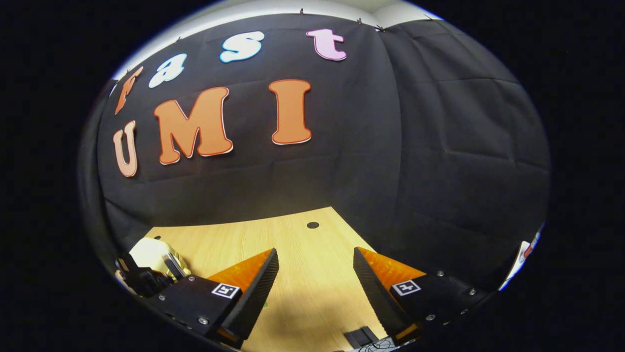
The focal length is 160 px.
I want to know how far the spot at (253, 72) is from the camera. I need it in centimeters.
46.8 cm

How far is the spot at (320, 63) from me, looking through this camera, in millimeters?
532 mm

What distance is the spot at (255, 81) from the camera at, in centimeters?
48.5 cm

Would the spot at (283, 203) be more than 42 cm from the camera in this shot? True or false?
true

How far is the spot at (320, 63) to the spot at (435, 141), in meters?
0.621 m

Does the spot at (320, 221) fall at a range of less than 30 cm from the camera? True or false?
false

